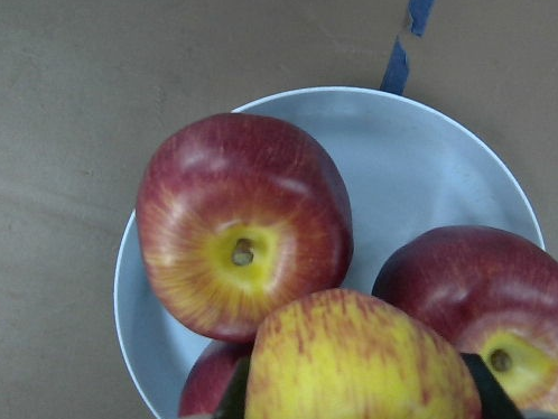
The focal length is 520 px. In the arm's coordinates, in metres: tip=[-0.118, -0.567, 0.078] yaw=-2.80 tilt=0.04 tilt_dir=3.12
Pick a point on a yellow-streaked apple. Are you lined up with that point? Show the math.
Yellow-streaked apple: pixel (362, 384)
Where the gripper would land: (340, 301)
Error right in the picture ≈ -0.004 m
Error up in the picture ≈ 0.026 m (measured in the arm's xy plane; from this camera angle, the point appears below the landing spot)
Picture right, in the arm's axes = (cos(yaw), sin(yaw)) = (cos(-2.80), sin(-2.80)) = (-0.942, -0.335)
Picture up, in the arm's axes = (-sin(yaw), cos(yaw)) = (0.335, -0.942)
Move = error right · picture right + error up · picture up = -0.004 · (-0.942, -0.335) + 0.026 · (0.335, -0.942) = (0.012, -0.023) m
New position = tip + move = (-0.118, -0.567) + (0.012, -0.023) = (-0.106, -0.590) m
Distance to move = √(0.012² + (-0.023)²) = 0.026 m
Lined up (within 0.02 m)? 0.026 ≥ 0.02, so no
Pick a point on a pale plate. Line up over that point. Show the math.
Pale plate: pixel (453, 165)
Where the gripper would land: (340, 301)
Error right in the picture ≈ 0.046 m
Error up in the picture ≈ 0.062 m
Picture right, in the arm's axes = (cos(yaw), sin(yaw)) = (cos(-2.80), sin(-2.80)) = (-0.942, -0.335)
Picture up, in the arm's axes = (-sin(yaw), cos(yaw)) = (0.335, -0.942)
Move = error right · picture right + error up · picture up = 0.046 · (-0.942, -0.335) + 0.062 · (0.335, -0.942) = (-0.023, -0.074) m
New position = tip + move = (-0.118, -0.567) + (-0.023, -0.074) = (-0.141, -0.641) m
Distance to move = √((-0.023)² + (-0.074)²) = 0.077 m
Already lined up (within 0.02 m)? 0.077 ≥ 0.02, so no
